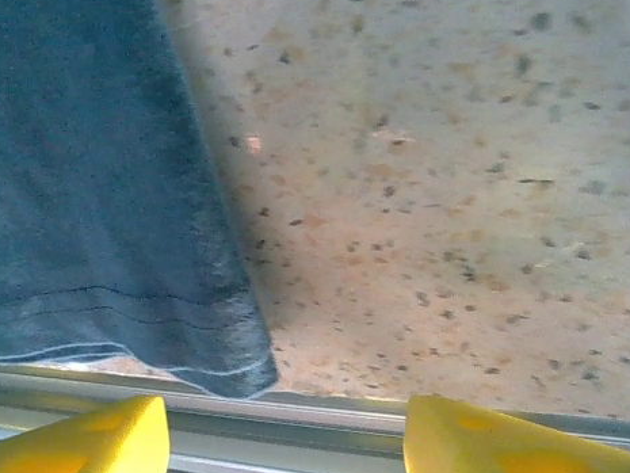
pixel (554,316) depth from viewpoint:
0.111m
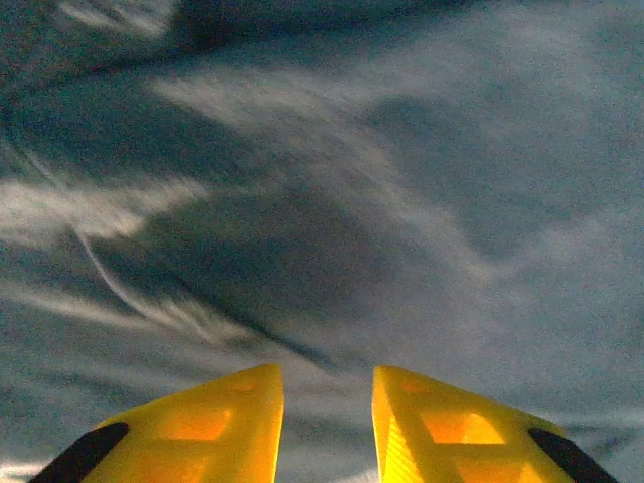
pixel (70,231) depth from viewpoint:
0.087m
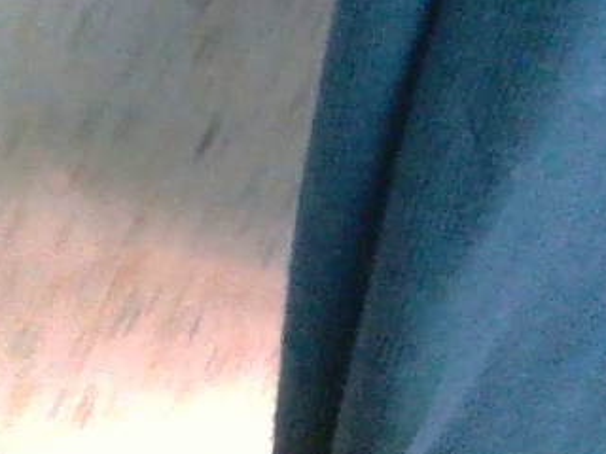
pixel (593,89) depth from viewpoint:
0.111m
